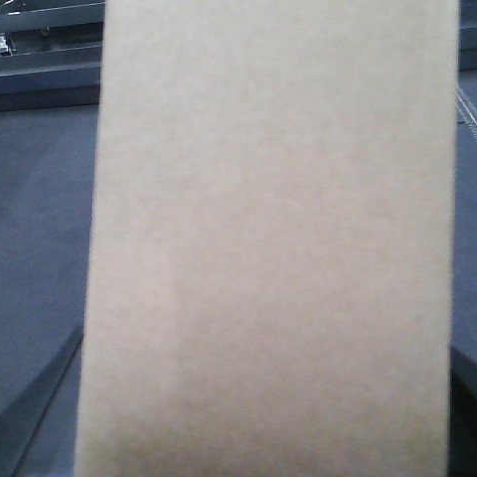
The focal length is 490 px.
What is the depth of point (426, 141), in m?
0.075
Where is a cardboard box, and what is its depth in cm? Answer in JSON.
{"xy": [269, 238], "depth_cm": 7.7}
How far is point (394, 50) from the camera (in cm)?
7.6
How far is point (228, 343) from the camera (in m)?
0.077
